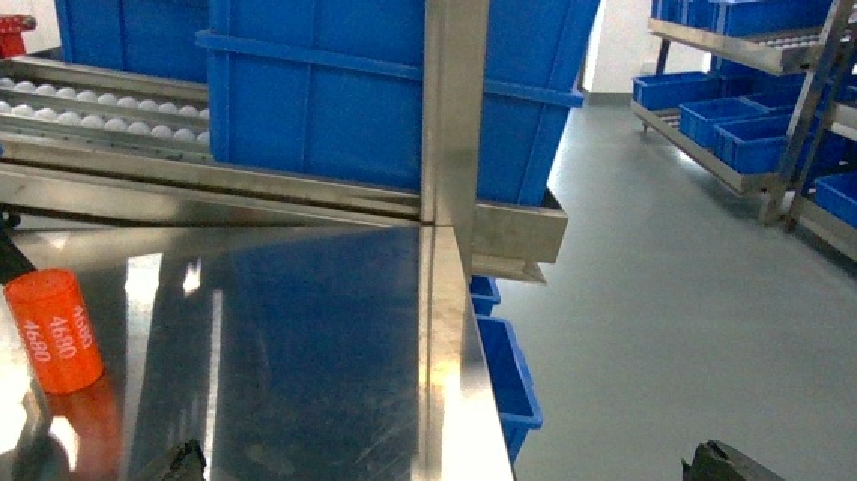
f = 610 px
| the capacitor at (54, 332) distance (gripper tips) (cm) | 40 |
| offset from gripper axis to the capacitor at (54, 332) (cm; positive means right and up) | -25, -15 |
